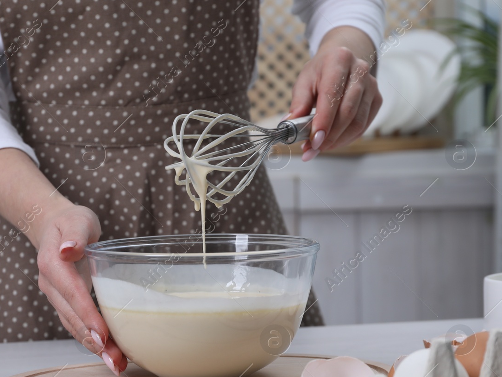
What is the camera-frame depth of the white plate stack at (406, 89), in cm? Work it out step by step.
Edges: (411, 30), (411, 131)
True size across the view: about 19.9 cm
Size in the image = 131 - 30 = 101 px
Focal length: about 1740 px
Depth = focal length * true size / size in the image = 1740 * 19.9 / 101 = 342.8 cm
